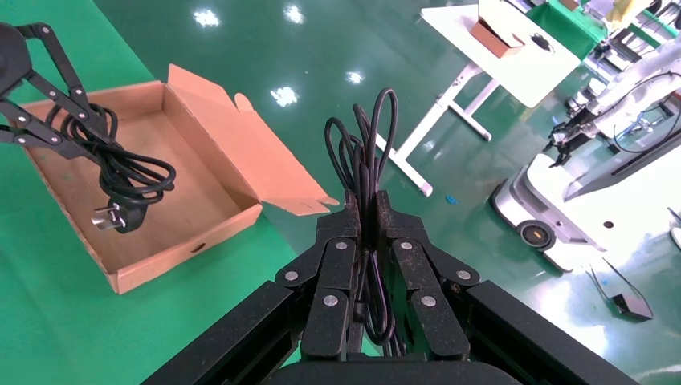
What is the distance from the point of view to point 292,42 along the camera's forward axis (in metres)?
2.065

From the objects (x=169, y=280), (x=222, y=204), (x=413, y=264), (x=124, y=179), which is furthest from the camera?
(x=222, y=204)

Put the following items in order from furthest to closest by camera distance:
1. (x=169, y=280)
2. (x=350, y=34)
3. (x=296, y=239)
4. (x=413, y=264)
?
(x=350, y=34) > (x=296, y=239) > (x=169, y=280) > (x=413, y=264)

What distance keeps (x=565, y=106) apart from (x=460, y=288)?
4421 mm

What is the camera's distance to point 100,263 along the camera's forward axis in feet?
1.134

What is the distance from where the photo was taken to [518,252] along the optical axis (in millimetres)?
1828

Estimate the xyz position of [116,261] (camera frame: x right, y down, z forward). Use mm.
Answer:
(-248, 71, 379)

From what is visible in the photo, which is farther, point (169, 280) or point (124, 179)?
point (169, 280)

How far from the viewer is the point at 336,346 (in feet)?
0.252

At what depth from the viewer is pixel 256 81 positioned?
1694 millimetres

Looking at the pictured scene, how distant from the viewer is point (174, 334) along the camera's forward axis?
36.8cm

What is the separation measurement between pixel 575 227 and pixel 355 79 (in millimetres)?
1432

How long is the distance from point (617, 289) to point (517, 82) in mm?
1515

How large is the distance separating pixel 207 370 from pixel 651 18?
6.785 m

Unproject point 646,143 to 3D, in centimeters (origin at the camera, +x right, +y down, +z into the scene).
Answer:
(129.6, -22.5, 147.7)

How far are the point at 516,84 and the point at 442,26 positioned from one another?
361mm

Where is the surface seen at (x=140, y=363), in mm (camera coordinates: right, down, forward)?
(-198, 164, 340)

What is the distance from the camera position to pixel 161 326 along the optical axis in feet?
1.202

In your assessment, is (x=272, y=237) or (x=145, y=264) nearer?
(x=145, y=264)

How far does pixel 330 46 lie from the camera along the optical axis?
222.8 cm

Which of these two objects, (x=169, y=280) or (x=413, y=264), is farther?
(x=169, y=280)

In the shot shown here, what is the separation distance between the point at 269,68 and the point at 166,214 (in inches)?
60.89

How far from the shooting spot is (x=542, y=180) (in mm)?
1778
